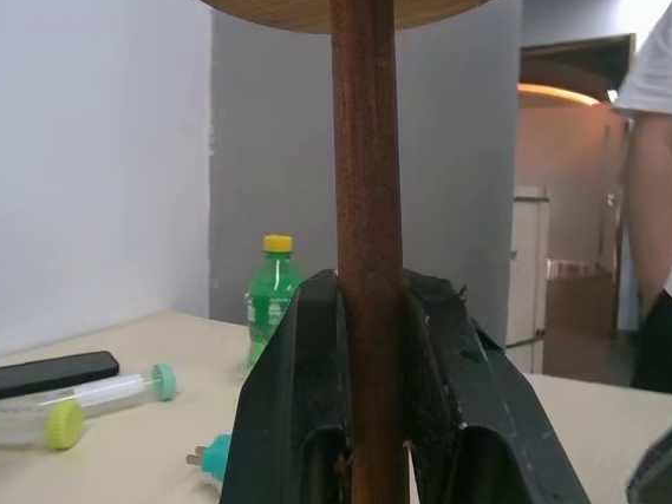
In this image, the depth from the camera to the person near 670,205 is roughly 0.702 m.
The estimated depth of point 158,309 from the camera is 0.785 m.
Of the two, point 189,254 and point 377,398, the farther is point 189,254.
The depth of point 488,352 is 0.068 m.
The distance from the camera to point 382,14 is 0.087 m.
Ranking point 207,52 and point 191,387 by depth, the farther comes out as point 207,52.
